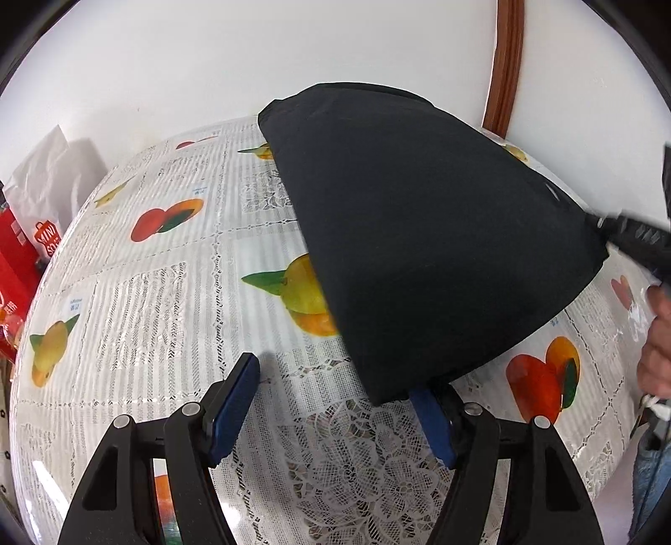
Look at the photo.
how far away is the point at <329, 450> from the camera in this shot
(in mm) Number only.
98
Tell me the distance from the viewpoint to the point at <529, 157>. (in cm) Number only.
39.2
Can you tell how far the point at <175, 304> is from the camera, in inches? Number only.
5.7
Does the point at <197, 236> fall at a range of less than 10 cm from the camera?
No.
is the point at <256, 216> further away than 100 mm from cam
Yes.
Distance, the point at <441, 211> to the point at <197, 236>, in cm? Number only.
17.4
